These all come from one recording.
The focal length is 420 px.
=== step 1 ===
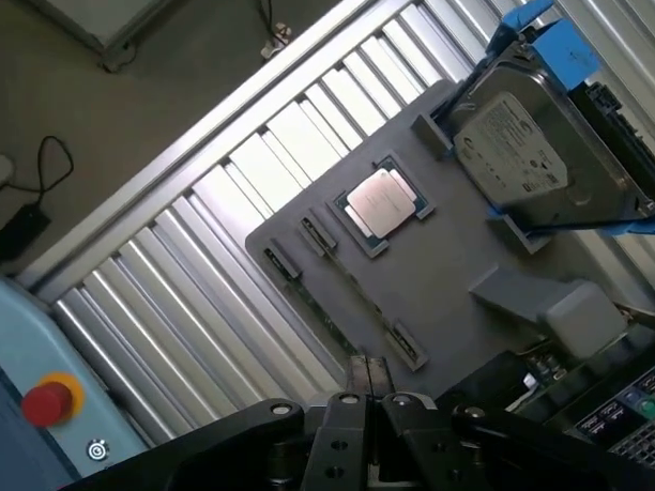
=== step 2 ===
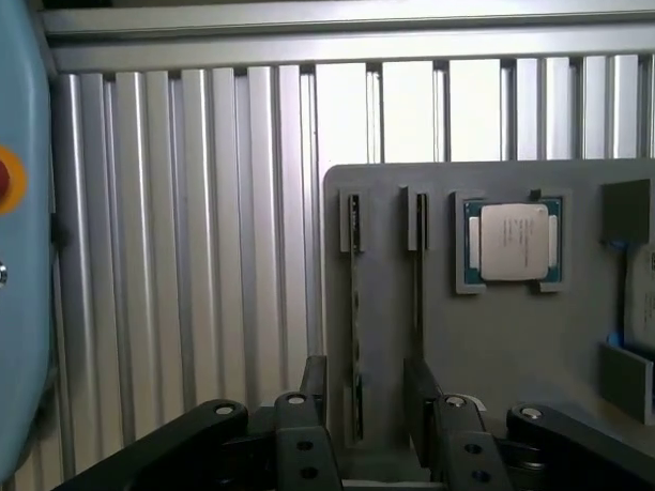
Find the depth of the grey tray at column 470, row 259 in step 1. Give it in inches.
Roughly 13.0 in

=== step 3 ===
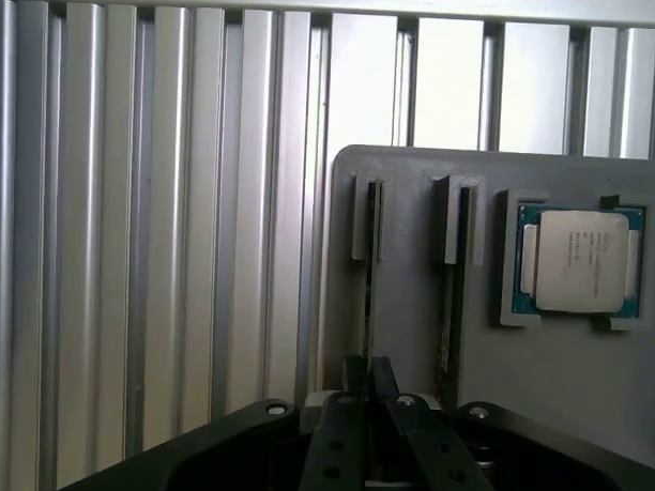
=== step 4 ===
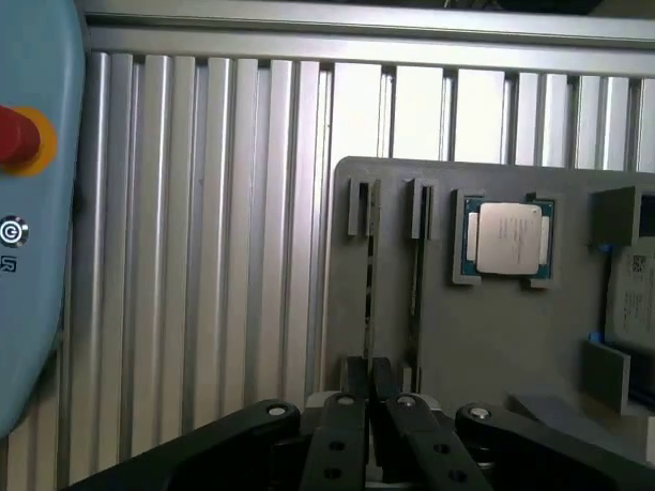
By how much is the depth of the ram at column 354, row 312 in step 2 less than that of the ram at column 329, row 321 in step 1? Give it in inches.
3.7 in

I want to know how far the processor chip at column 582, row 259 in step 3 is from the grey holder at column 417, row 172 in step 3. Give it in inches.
Roughly 3.0 in

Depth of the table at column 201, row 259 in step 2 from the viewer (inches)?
Roughly 10.2 in

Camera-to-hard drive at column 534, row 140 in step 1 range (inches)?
Roughly 8.5 in

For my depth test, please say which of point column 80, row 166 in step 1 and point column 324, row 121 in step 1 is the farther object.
Point column 80, row 166 in step 1

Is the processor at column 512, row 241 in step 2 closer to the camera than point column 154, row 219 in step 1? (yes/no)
Yes

